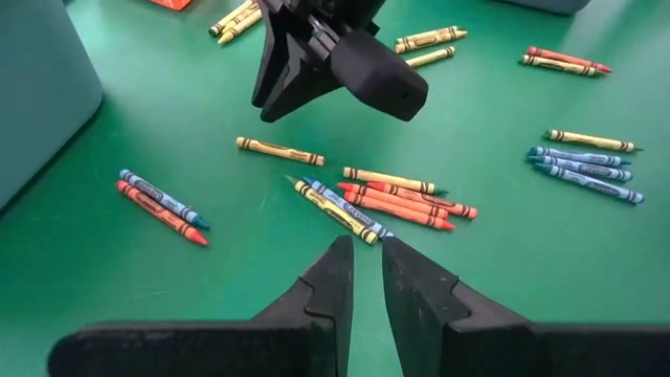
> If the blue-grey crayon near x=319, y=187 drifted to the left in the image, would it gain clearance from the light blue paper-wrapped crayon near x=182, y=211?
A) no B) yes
A
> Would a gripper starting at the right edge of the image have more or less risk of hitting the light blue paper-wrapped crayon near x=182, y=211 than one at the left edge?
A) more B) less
B
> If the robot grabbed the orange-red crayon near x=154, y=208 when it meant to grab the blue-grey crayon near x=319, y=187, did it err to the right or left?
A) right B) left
B
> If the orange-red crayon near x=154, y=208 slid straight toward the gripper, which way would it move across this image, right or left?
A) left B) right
B
